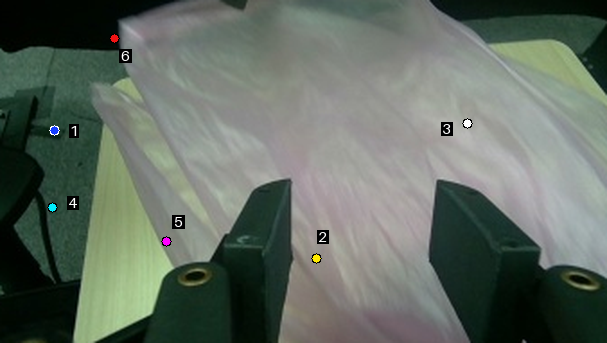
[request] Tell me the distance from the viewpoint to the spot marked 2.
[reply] Looks like 33.0 cm.
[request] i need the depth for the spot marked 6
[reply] Roughly 115.8 cm from the viewpoint.
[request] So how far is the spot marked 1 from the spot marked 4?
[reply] Approximately 28.4 cm.
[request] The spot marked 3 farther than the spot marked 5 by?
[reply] My estimate is 5.7 cm.
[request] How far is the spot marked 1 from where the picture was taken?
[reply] Maybe 126.0 cm.
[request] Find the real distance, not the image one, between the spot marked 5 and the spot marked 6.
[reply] Somewhere around 100.9 cm.
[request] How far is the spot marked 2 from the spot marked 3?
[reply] The distance is about 22.4 cm.
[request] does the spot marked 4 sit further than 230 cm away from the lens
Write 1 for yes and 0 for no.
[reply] 0
